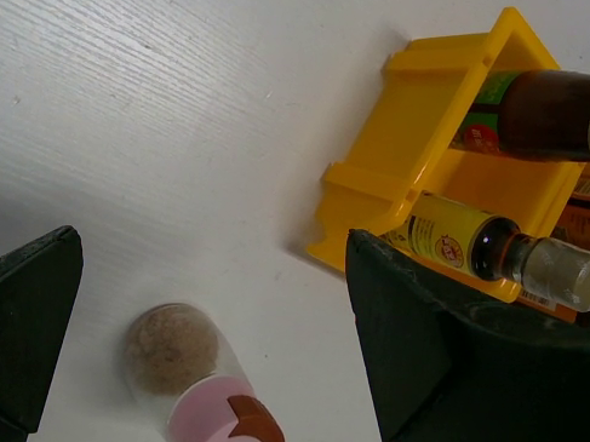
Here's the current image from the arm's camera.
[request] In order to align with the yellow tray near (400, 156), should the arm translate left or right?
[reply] Right.
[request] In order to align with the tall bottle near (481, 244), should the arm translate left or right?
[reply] Right.
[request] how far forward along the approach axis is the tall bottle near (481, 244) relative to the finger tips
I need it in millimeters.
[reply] About 51 mm.
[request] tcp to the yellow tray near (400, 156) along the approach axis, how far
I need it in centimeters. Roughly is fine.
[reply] About 11 cm.
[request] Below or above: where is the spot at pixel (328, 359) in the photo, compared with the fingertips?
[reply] Below.
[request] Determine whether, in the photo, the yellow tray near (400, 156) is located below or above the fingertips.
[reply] Above.
